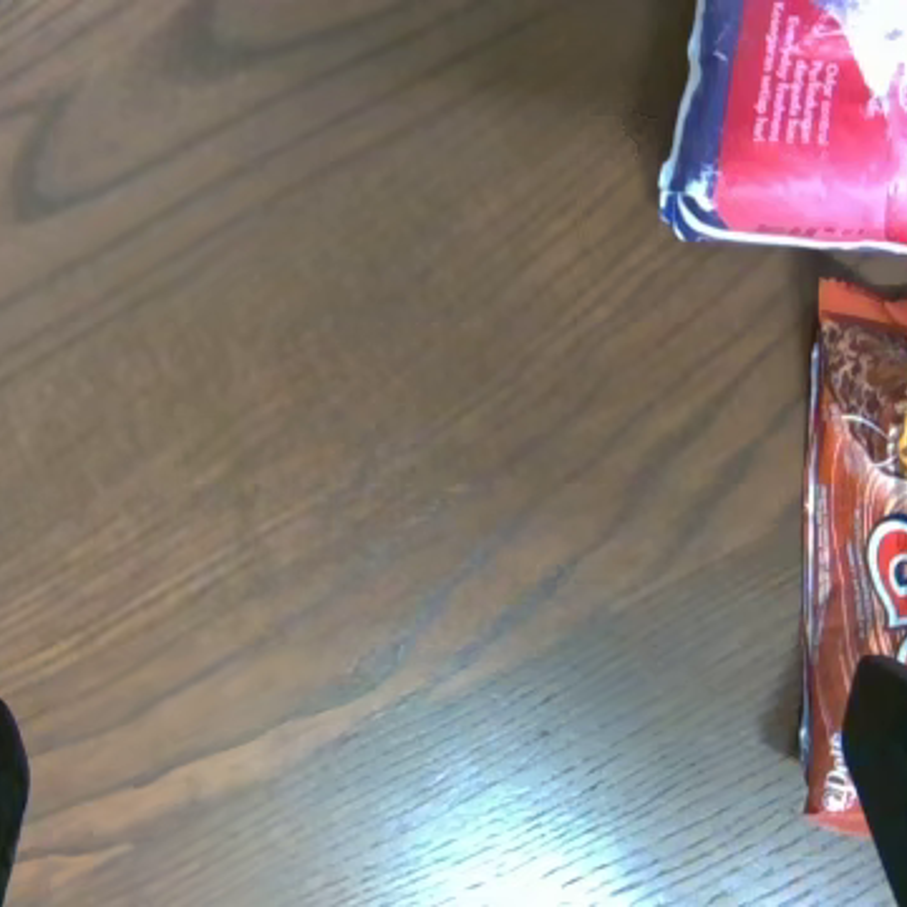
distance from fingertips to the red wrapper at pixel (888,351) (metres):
0.241
